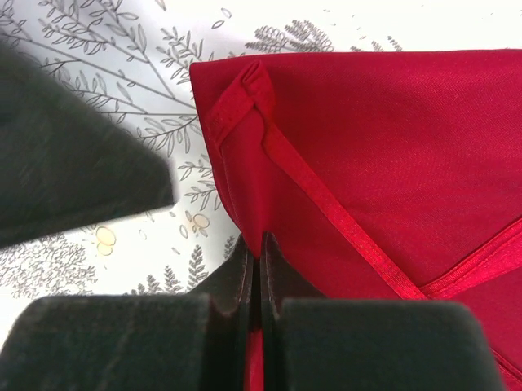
**Question:** Fingertips to the red napkin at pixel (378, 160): how far in cm?
**Answer:** Close to 6.3 cm.

